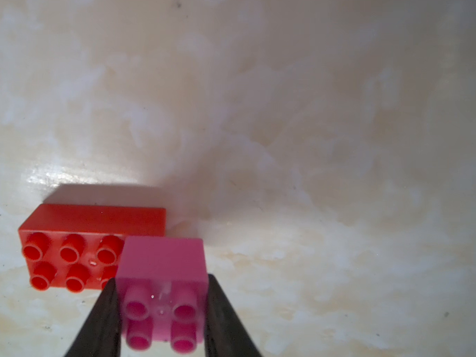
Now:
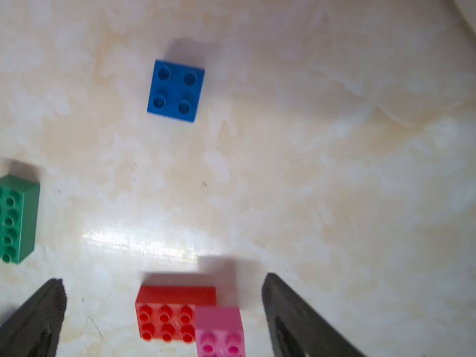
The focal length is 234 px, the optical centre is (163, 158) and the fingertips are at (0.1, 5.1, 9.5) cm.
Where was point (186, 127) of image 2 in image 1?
out of view
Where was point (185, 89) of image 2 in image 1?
out of view
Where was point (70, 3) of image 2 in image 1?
out of view
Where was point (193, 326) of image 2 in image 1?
[118, 269]
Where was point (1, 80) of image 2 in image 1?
out of view
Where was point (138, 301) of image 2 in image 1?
[26, 226]
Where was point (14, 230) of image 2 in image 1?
out of view
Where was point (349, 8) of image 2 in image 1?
out of view
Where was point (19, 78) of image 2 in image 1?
out of view
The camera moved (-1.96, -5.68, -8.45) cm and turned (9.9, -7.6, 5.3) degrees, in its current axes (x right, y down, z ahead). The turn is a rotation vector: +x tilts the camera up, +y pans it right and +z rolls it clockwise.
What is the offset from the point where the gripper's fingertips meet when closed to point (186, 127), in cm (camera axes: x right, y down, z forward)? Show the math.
Same point in image 1: out of view, so can't triangulate
Depth by eye ≈ 17.1 cm
Right of the camera ≈ 1.7 cm
Down from the camera ≈ -2.1 cm
Offset = (right, down, depth) - fingertips = (1.7, -2.1, 17.1) - (0.1, 5.1, 9.5) = (1.6, -7.2, 7.6) cm
Would the fingertips close on that exact spot? no
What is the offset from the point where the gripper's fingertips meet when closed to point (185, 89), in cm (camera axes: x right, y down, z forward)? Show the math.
Same point in image 1: out of view, so can't triangulate
Depth by eye ≈ 14.7 cm
Right of the camera ≈ 1.4 cm
Down from the camera ≈ -4.1 cm
Offset = (right, down, depth) - fingertips = (1.4, -4.1, 14.7) - (0.1, 5.1, 9.5) = (1.3, -9.2, 5.2) cm
Would the fingertips close on that exact spot? no
